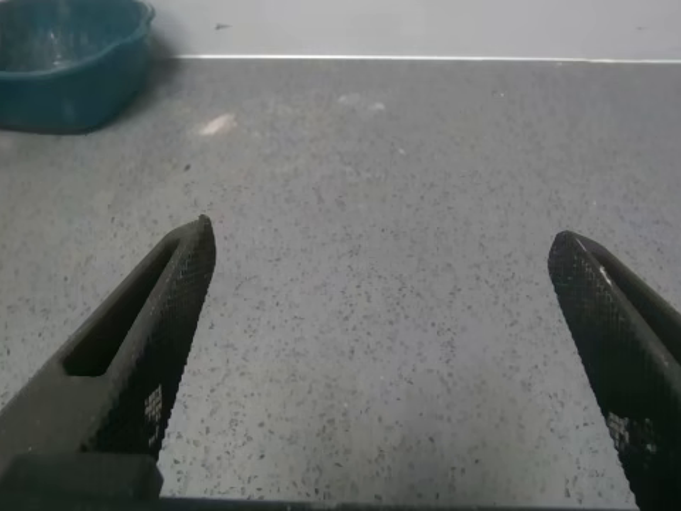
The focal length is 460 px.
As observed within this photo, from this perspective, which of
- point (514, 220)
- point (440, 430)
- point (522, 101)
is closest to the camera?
point (440, 430)

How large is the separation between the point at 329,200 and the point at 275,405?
7.64 inches

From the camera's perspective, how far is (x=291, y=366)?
0.946 ft

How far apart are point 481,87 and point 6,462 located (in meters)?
0.587

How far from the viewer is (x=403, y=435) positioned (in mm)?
257

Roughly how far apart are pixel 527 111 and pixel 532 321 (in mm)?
297

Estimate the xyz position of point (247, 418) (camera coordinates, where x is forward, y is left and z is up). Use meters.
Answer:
(0.265, 0.054, -0.094)

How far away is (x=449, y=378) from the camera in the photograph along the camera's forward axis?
0.922 feet

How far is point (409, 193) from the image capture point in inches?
16.18

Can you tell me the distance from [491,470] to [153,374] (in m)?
0.216

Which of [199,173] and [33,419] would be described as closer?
[33,419]

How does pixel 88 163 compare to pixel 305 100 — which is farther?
pixel 305 100

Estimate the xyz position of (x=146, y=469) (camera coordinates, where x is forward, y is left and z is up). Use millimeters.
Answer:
(61, 26, -28)

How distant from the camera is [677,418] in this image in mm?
72

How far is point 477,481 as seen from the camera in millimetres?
238

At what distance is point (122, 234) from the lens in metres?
0.377

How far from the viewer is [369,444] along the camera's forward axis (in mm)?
252

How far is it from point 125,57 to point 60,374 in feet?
1.585

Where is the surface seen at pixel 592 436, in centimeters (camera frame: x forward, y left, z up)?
(25.4, -14.1, -10.1)

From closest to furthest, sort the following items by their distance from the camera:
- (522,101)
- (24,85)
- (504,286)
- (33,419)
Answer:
(33,419)
(504,286)
(24,85)
(522,101)

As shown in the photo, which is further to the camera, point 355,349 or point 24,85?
point 24,85

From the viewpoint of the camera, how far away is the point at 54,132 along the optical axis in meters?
0.490

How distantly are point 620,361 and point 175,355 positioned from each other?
3.52 inches
